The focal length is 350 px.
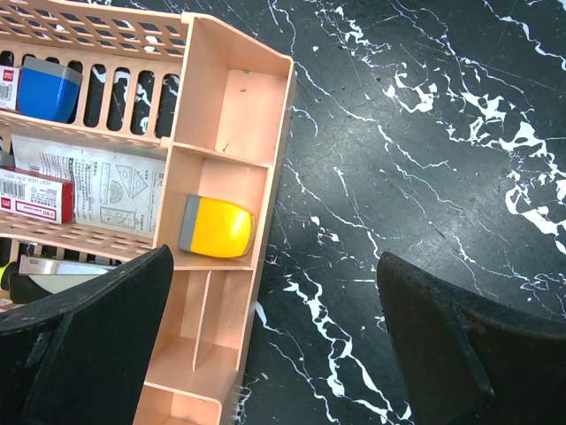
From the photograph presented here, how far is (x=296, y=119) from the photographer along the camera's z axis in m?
0.30

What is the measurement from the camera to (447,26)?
28.1cm

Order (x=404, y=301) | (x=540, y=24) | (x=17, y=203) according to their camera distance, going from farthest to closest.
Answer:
(x=17, y=203) → (x=540, y=24) → (x=404, y=301)

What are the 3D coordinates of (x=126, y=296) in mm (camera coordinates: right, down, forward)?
(-46, 25, 106)

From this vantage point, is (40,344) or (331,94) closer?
(40,344)

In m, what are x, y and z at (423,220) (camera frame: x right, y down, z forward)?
(0.123, 0.004, 0.289)

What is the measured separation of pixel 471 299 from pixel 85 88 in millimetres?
348

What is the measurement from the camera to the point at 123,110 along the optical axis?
1.041ft

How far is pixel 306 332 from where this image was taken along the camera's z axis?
304mm

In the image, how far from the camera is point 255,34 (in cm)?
30.1

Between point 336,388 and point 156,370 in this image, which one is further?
point 336,388

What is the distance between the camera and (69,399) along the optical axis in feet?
0.26

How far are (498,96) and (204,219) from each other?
255 mm

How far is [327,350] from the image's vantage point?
30.3 cm

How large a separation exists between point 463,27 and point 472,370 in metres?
0.30

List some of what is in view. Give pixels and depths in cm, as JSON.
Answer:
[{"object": "peach organiser", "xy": [240, 97], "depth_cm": 30.1}]

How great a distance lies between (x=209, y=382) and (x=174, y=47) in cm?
25.2

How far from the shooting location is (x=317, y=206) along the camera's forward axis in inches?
11.79
